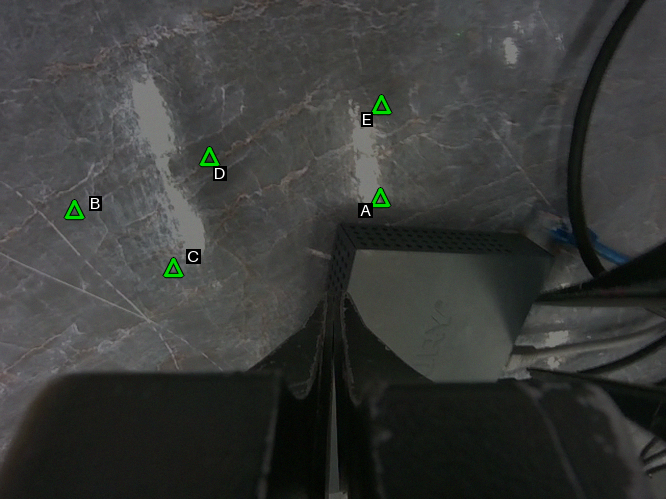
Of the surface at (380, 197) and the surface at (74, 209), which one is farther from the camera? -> The surface at (380, 197) is the farther one.
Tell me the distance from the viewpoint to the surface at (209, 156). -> 5.9 in.
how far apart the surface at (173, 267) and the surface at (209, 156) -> 2.0 in
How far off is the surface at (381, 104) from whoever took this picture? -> 6.2 in from the camera.
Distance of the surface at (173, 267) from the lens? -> Its depth is about 6.6 in.
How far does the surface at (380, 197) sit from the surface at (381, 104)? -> Best guess: 1.5 in.
